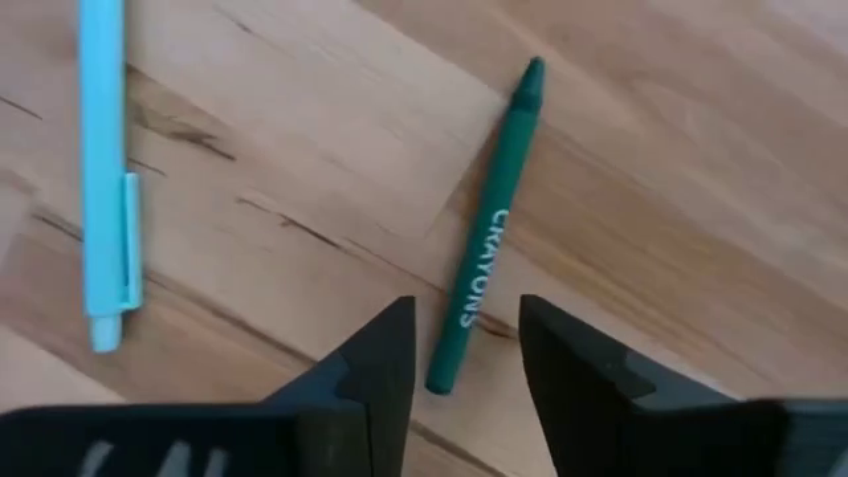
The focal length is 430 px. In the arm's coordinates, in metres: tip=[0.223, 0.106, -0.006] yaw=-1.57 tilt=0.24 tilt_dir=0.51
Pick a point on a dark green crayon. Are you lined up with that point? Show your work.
Dark green crayon: at (484, 232)
Spot straight below the gripper: (473, 307)
Error right in the image: about 0.002 m
Error up in the image: about 0.019 m
Image right, in the arm's axes = (cos(yaw), sin(yaw)) = (cos(-1.57), sin(-1.57)) = (0.001, -1.000)
Image up, in the arm's axes = (-sin(yaw), cos(yaw)) = (1.000, 0.001)
Move = error right * image right + error up * image up = 0.002 * (0.001, -1.000) + 0.019 * (1.000, 0.001) = (0.019, -0.002) m
Target = tip + move = (0.223, 0.106) + (0.019, -0.002) = (0.242, 0.104) m
Distance to move = sqrt(0.019^2 + (-0.002)^2) = 0.019 m
Lined up (within 0.02 m)? 0.019 < 0.02, so yes
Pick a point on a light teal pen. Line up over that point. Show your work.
Light teal pen: at (102, 172)
Spot straight below the gripper: (473, 307)
Error right in the image: about -0.099 m
Error up in the image: about 0.035 m
Image right, in the arm's axes = (cos(yaw), sin(yaw)) = (cos(-1.57), sin(-1.57)) = (0.001, -1.000)
Image up, in the arm's axes = (-sin(yaw), cos(yaw)) = (1.000, 0.001)
Move = error right * image right + error up * image up = -0.099 * (0.001, -1.000) + 0.035 * (1.000, 0.001) = (0.035, 0.099) m
Target = tip + move = (0.223, 0.106) + (0.035, 0.099) = (0.258, 0.205) m
Distance to move = sqrt(0.035^2 + 0.099^2) = 0.105 m
Lined up already (within 0.02 m)? 0.105 >= 0.02, so no
